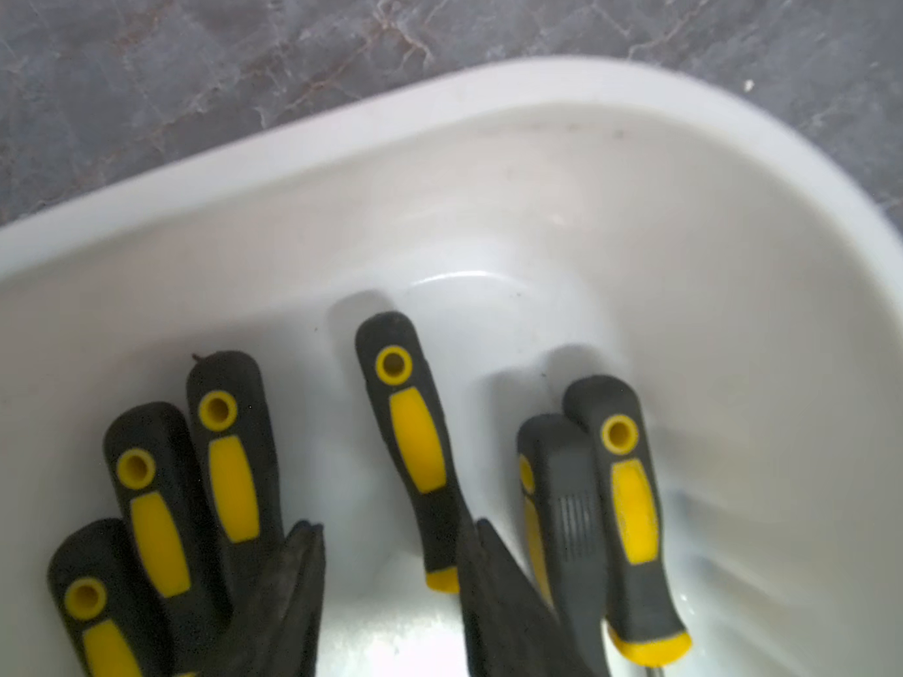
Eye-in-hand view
The gap between the jaw tips and the white storage box at (835, 450) is about 78 mm.
The gripper's remaining advance to be level with the handle at (400, 387) is 17 mm.
Seen from the wrist camera, the handle at (400, 387) sits off the gripper axis vertically, at 24 mm up.
